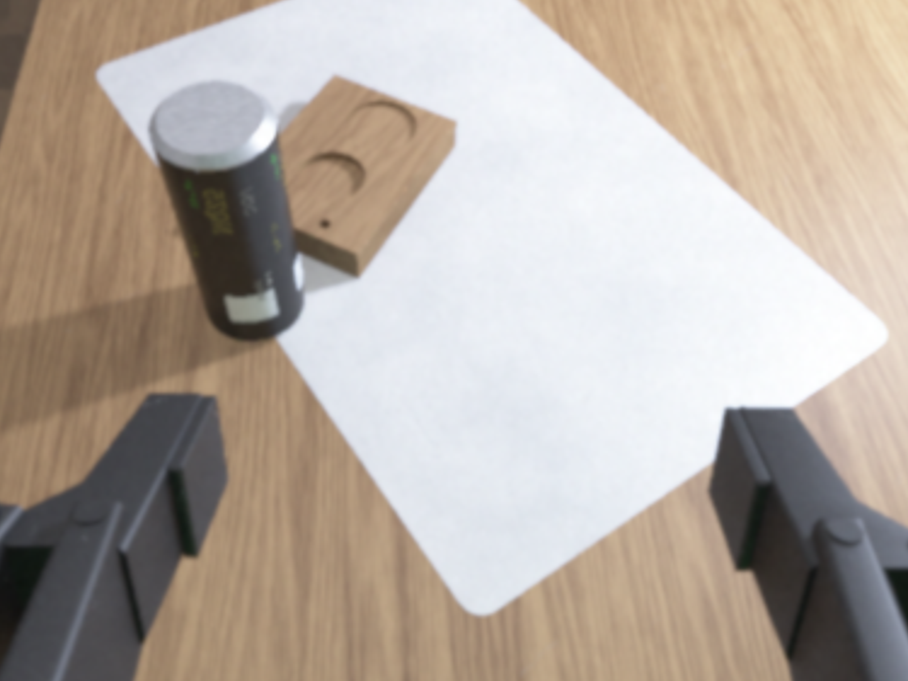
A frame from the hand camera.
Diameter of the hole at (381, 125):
0.04 meters
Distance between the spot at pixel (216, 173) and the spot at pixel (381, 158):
0.17 meters
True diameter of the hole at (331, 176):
0.04 meters
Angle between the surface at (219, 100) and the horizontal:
0°
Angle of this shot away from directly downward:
34°
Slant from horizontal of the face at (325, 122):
0°
